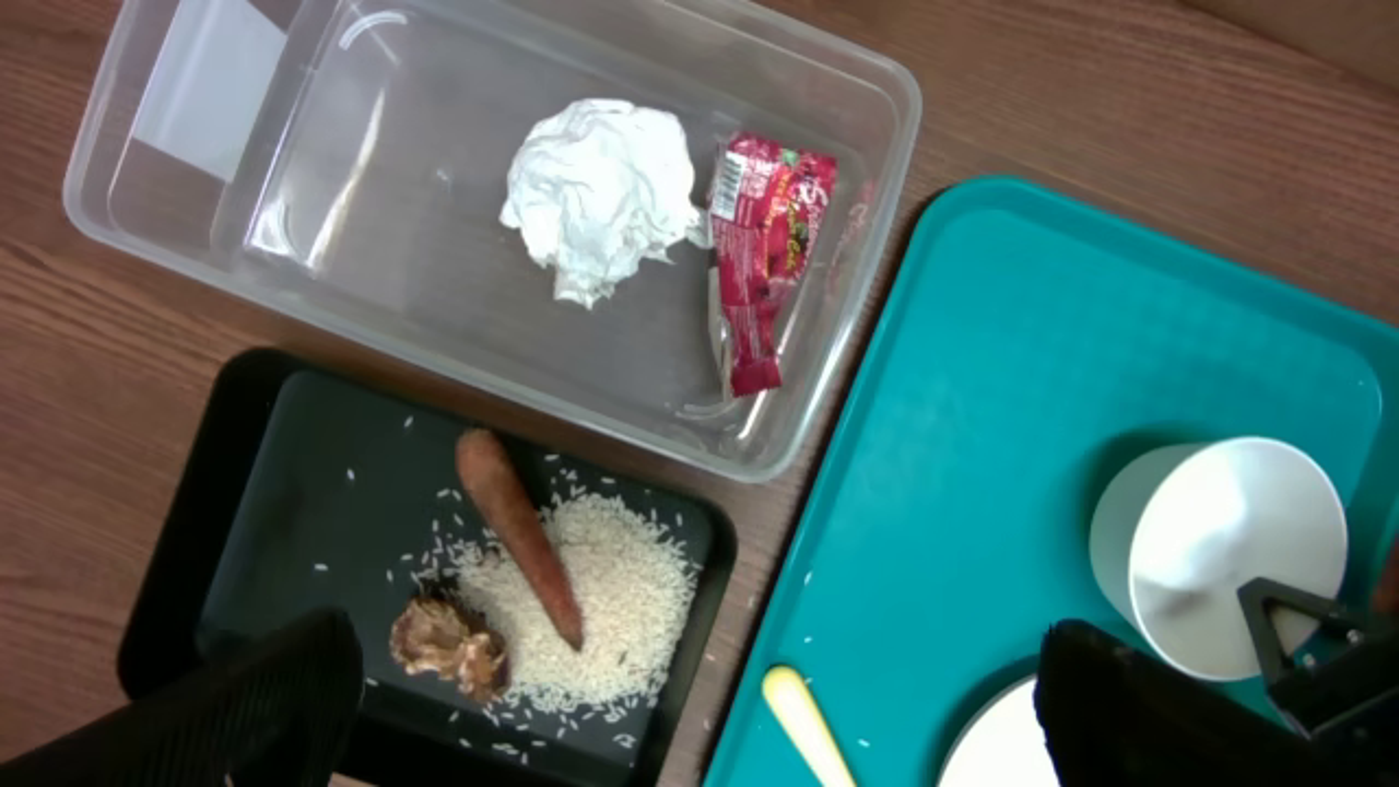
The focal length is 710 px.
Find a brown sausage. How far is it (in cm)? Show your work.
Pixel: (484, 462)
Opposite edges: (466, 433), (578, 648)
Span in pixels = √((578 − 466)² + (648 − 433)²) = 242 px
True span ≈ 12.6 cm
Depth = focal length × true span / span in pixels = 710 × 12.6 / 242 = 37.0 cm
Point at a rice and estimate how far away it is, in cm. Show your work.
Pixel: (628, 569)
Opposite edges: (545, 510), (626, 699)
Span in pixels = √((626 − 545)² + (699 − 510)²) = 206 px
True span ≈ 11.1 cm
Depth = focal length × true span / span in pixels = 710 × 11.1 / 206 = 38.3 cm
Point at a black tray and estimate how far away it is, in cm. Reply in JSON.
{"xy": [274, 514], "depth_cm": 38.2}
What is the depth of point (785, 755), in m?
0.386
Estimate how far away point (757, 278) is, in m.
0.369
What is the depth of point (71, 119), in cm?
38.5
